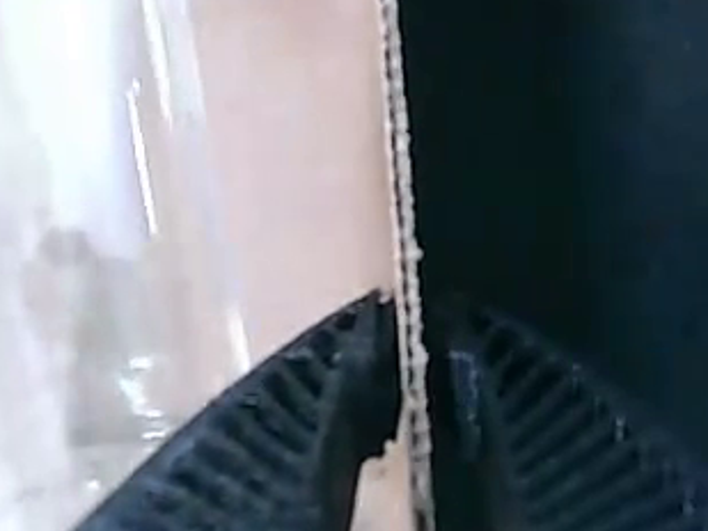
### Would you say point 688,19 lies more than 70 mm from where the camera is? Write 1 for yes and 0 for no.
1

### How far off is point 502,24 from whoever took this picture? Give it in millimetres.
The depth is 159 mm.

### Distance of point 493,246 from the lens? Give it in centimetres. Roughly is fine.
Looks like 16 cm.

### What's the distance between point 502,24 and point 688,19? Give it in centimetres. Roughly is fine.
It comes to 3 cm.

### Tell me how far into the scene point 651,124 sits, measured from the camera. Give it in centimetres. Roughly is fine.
About 16 cm.

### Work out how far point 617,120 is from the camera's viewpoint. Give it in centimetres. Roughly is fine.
Estimated at 16 cm.

